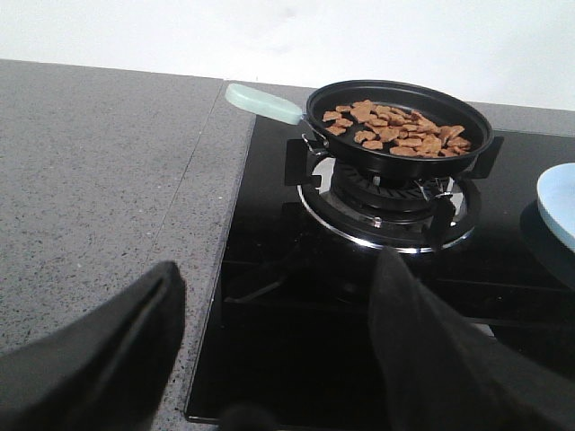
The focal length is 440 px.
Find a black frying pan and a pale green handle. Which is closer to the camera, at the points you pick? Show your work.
Black frying pan: at (442, 108), depth ≈ 44.7 cm
Pale green handle: at (254, 101), depth ≈ 33.3 cm
Compare the depths: 33.3 < 44.7
Closer to the camera: pale green handle
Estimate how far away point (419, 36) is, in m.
0.62
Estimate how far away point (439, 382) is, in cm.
8.3
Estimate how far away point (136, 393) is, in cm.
8.6
